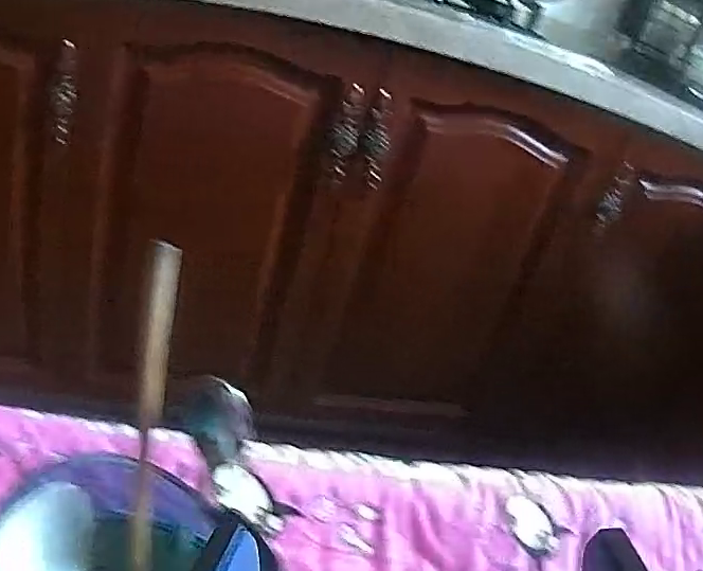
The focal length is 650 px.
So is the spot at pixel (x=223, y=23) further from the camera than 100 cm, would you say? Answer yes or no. No.
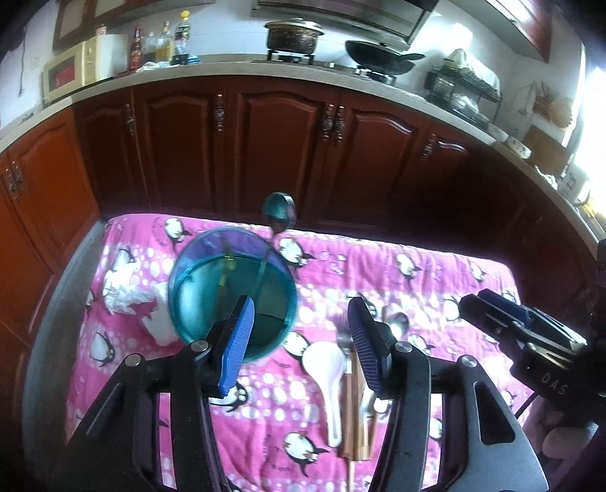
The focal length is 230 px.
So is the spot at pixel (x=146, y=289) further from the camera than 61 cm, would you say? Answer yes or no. No.
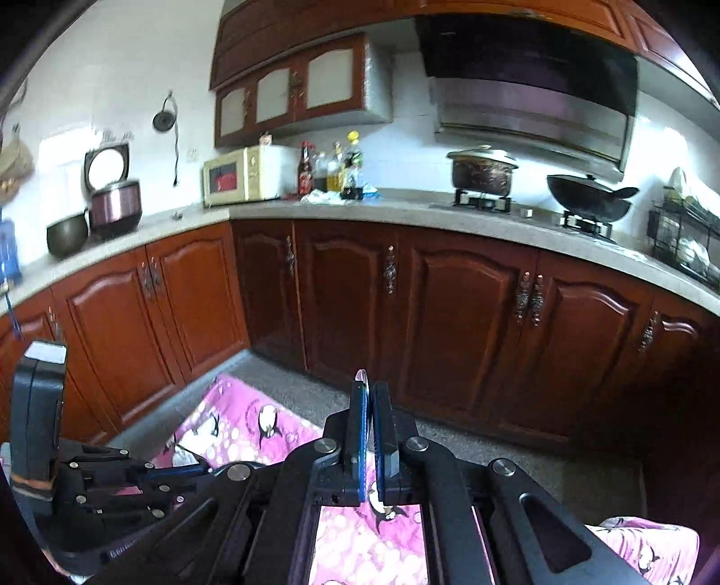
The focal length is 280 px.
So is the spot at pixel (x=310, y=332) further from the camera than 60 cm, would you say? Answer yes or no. Yes.
